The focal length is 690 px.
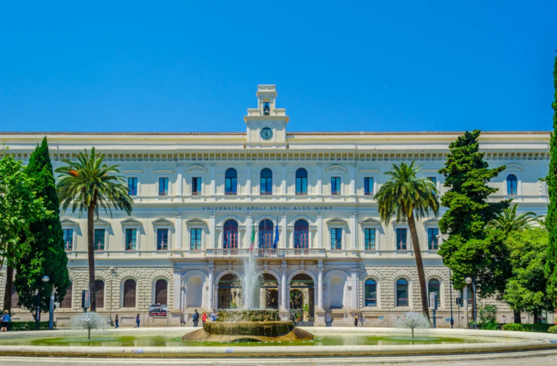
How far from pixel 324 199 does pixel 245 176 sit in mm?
6733

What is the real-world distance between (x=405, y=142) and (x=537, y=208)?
469 inches

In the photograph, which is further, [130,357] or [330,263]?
[330,263]

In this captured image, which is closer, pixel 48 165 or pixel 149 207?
pixel 48 165

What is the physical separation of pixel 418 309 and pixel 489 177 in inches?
553

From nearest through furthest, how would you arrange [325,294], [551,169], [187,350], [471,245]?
1. [187,350]
2. [551,169]
3. [471,245]
4. [325,294]

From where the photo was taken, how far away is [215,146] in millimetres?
57177

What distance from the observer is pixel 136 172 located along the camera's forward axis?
5703cm

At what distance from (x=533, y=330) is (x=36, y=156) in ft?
102

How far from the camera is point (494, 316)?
43312mm

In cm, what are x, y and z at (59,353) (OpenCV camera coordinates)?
(-597, 464, 1885)

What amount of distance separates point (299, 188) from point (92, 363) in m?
39.3

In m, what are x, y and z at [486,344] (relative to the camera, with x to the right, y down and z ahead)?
(5.91, 4.59, 19.52)

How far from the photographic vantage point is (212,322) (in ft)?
79.5

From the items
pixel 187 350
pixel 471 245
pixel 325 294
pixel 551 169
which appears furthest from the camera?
pixel 325 294

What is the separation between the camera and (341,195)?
185 feet

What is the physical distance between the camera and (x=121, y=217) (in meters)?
56.6

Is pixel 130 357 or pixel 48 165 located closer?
pixel 130 357

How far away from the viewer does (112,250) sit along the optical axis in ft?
184

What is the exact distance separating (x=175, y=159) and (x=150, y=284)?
34.1ft

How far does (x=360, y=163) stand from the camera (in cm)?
5706

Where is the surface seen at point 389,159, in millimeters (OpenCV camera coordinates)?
(9172, -1952, 56968)

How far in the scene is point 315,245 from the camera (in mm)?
55573
